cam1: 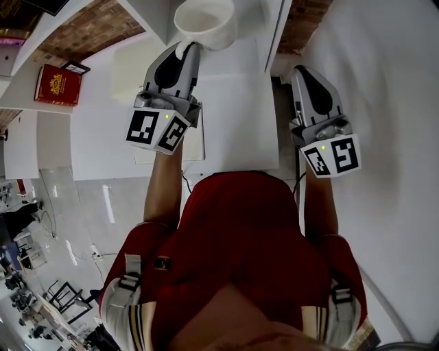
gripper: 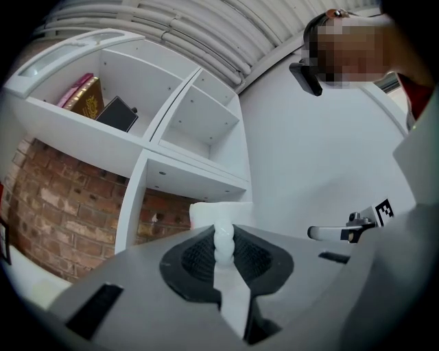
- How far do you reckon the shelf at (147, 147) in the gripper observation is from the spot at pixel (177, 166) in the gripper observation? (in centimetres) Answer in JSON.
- {"value_cm": 6.6}
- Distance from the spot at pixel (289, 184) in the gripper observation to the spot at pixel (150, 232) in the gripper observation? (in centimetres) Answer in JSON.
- {"value_cm": 71.5}
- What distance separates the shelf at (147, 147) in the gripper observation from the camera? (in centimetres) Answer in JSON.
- {"value_cm": 16.1}
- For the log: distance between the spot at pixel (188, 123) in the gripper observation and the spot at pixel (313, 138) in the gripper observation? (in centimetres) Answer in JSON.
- {"value_cm": 69.7}
